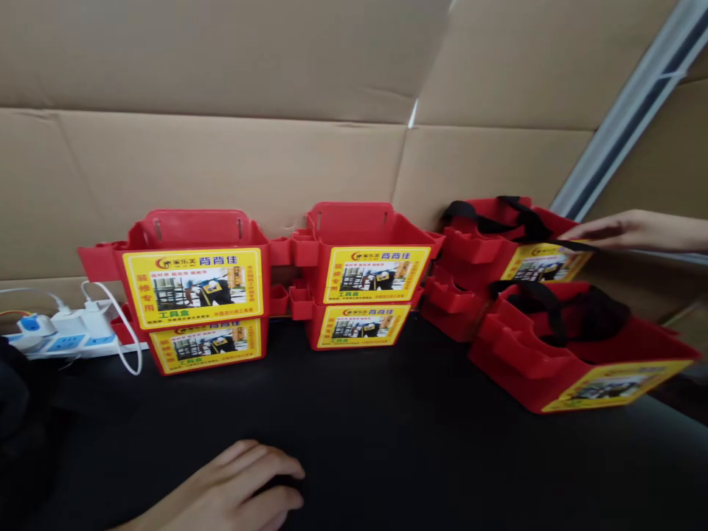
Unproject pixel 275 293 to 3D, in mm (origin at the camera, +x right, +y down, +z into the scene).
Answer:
(-119, 57, 347)

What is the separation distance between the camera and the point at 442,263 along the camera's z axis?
45.7 cm

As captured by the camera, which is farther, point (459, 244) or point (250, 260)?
point (459, 244)

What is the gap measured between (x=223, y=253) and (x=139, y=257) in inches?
2.96

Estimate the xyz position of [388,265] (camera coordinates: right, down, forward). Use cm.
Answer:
(3.9, -0.1, 31.3)

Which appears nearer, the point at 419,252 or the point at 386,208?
the point at 419,252

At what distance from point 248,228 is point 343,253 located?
151 mm

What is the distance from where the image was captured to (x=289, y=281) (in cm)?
38.2

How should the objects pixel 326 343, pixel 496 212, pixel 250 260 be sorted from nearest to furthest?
pixel 250 260 < pixel 326 343 < pixel 496 212

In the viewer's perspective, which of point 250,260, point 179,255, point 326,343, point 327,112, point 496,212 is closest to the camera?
point 179,255

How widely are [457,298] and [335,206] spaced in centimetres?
25.5

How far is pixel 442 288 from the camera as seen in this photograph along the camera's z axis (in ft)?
1.424

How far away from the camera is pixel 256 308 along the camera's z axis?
25.4 centimetres

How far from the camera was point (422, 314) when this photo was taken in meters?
0.506

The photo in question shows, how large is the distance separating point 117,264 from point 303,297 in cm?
24.3

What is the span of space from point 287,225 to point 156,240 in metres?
0.183

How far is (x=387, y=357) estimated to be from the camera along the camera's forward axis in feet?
1.285

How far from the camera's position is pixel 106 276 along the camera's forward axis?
0.566ft

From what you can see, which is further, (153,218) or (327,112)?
(327,112)

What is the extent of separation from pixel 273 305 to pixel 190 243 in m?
0.168

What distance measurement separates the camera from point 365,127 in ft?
1.053

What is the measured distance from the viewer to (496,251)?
360 millimetres

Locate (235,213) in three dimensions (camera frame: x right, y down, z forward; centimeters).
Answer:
(-16.4, -9.5, 29.8)
